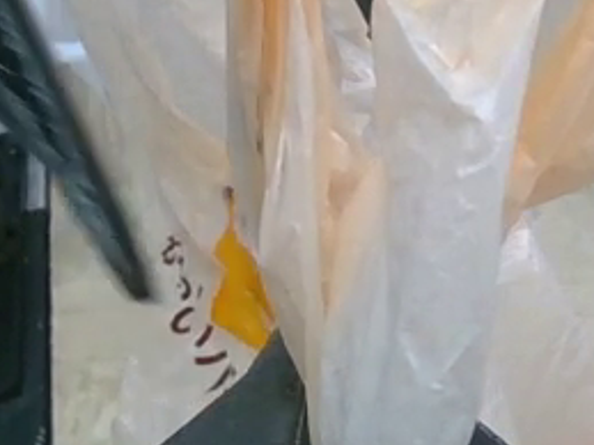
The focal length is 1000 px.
1. Is pixel (24, 285) nearer to the point the photo was taken from than pixel (92, 122)? Answer yes or no.
no
2. Does the camera see pixel (81, 317) from a shorter distance than pixel (473, 97)? Answer yes or no.
no
3. Looking at this photo, what's the depth of pixel (436, 407)? Roughly is fine. Answer in a sentence.
The distance between the lens and pixel (436, 407) is 3 inches.
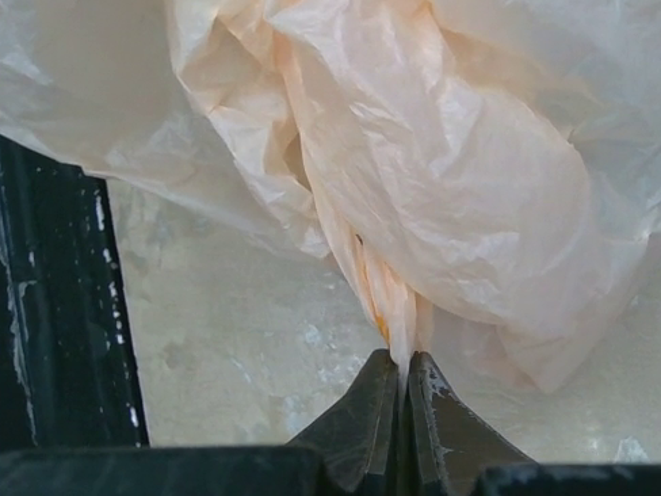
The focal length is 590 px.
4. Is pixel (320, 324) nearer to the point the photo was taken from than pixel (37, 91)? Answer yes or no.
no
5. Does the camera see pixel (501, 263) from a shorter distance than pixel (125, 409)? Answer yes or no.
yes
6. Looking at this photo, what's the depth of pixel (228, 392)? Roughly is fine. Answer in a sentence.
The distance between the lens and pixel (228, 392) is 13 inches.
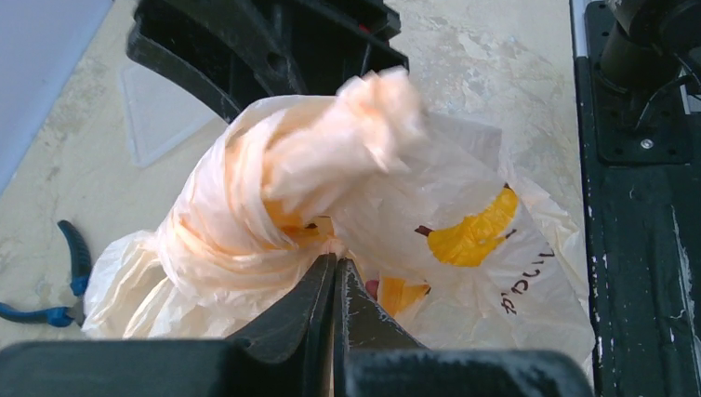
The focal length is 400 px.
7. Is pixel (99, 168) nearer to the point the photo was taken from than pixel (320, 337)? Answer yes or no.
no
8. Does the camera see pixel (86, 68) from a shorter distance than pixel (544, 163)? Answer yes or no.
no
9. Looking at this photo, what's the depth of pixel (586, 247)? Roughly is fine. Answer in a sentence.
The distance between the lens and pixel (586, 247) is 13 inches.
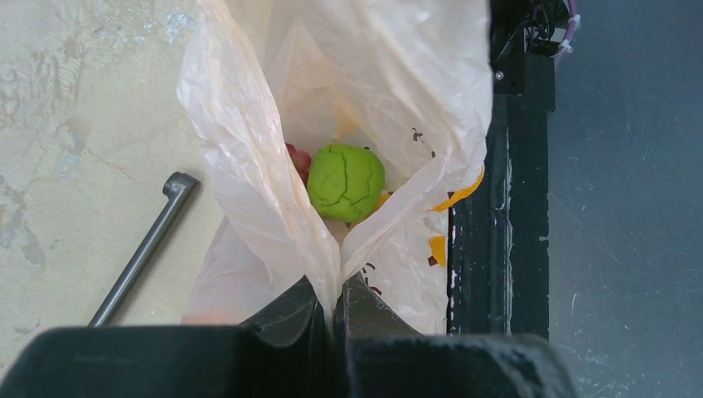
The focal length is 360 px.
10. Is pixel (159, 235) nearer to the point the photo was taken from than pixel (86, 372)? Answer yes or no.
no
11. Does the camera see pixel (569, 77) from a shorter distance than pixel (302, 154)? Answer yes or no.
no
12. Looking at this photo, what's the depth of pixel (70, 211)? Roughly is fine. Answer in a sentence.
The distance between the lens and pixel (70, 211) is 12 inches.
